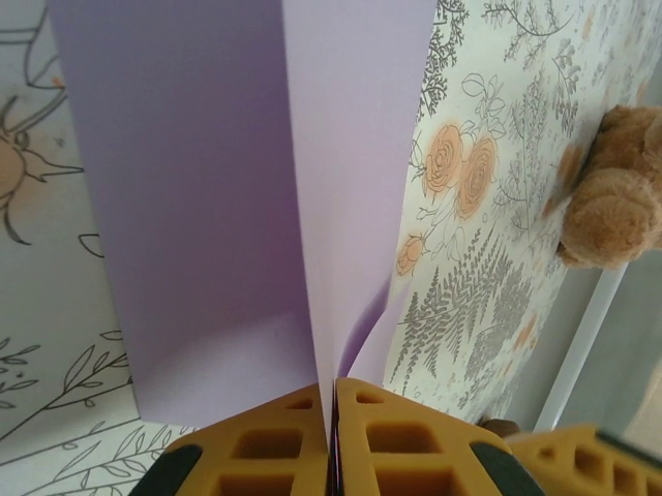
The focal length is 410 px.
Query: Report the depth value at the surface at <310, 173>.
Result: I'd say 103 mm.
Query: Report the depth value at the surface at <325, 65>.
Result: I'd say 94 mm.
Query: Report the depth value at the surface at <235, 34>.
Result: I'd say 74 mm.
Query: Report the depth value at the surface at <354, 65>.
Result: I'd say 101 mm.
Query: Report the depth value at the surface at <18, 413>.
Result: I'd say 70 mm.
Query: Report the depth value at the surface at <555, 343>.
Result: I'd say 636 mm.
